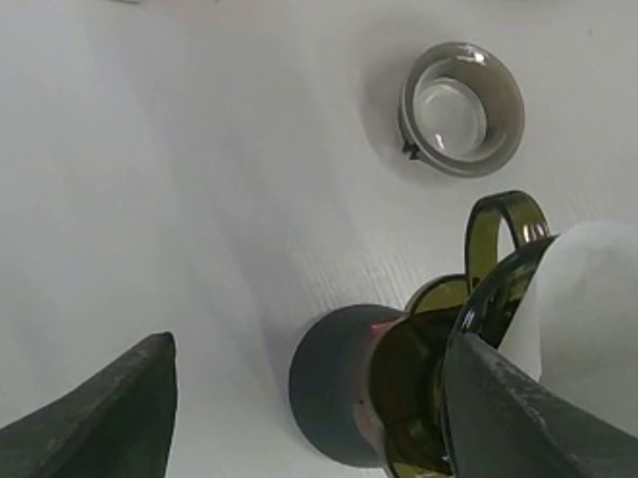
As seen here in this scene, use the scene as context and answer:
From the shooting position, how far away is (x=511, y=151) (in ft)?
1.493

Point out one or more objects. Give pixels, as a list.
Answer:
- dripper [436, 388]

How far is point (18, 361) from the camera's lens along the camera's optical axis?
0.376 metres

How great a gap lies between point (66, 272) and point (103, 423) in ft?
1.017

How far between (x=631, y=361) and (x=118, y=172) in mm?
273

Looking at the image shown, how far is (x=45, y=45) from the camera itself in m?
0.406

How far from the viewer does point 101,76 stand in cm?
41.2

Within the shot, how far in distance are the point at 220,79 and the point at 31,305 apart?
0.532 ft

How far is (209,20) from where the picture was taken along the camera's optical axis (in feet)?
1.433

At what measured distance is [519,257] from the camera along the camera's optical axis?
0.746ft

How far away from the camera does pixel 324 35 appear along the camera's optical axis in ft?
1.501

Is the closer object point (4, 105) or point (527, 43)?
point (4, 105)

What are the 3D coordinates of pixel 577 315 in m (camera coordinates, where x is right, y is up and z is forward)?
(0.085, -0.025, 0.248)

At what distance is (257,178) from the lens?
0.430m

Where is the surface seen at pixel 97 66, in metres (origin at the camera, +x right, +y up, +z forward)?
(-0.121, 0.094, 0.413)

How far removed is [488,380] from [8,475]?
0.222 ft

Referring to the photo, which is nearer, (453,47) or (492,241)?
(492,241)
